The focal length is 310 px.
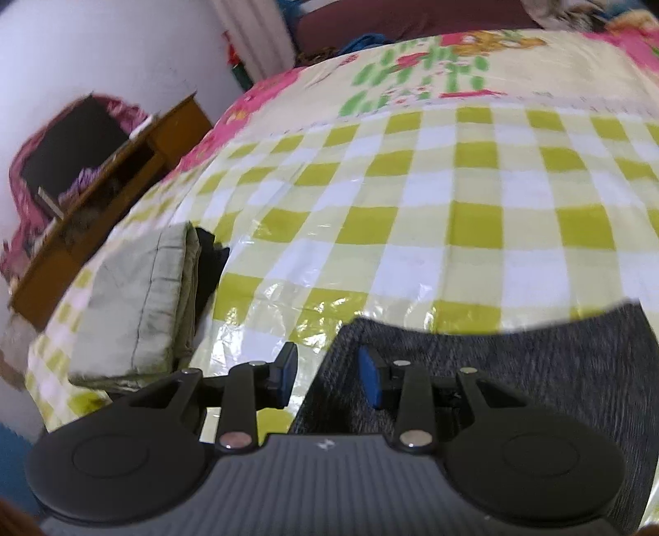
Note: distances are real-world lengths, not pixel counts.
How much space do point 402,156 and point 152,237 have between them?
321mm

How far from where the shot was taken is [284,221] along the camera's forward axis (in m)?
0.363

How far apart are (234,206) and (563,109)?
521 mm

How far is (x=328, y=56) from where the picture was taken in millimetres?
1540

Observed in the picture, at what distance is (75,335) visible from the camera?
1.591ft

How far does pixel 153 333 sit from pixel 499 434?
290 mm

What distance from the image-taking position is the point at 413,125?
0.398m

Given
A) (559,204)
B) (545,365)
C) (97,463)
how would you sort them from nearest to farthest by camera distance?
(97,463) < (545,365) < (559,204)

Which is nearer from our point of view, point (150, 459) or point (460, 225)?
point (150, 459)

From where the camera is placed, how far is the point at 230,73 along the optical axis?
1.961 metres

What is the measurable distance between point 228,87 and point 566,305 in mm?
2535

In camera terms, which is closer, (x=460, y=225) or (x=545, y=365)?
(x=545, y=365)

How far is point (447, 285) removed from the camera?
0.747 ft

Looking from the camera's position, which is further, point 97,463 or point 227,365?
point 227,365

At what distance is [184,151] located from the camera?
1297mm

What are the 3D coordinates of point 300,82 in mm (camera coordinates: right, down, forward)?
(-86, -663, 885)

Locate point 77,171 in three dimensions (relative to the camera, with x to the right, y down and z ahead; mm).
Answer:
(-1225, -528, 1072)

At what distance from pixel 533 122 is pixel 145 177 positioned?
141.3 cm

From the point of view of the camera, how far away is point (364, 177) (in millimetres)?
362

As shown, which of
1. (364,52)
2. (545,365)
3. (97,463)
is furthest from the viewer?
(364,52)

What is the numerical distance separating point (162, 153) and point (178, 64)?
1032mm

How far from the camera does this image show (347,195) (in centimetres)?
35.2

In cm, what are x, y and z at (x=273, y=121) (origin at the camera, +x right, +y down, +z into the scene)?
(-12.4, -37.3, 65.6)
